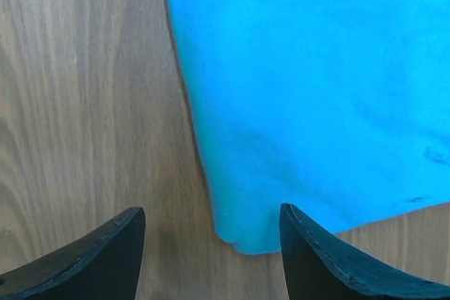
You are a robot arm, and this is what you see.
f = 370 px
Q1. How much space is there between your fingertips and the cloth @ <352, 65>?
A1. ~3.9 inches

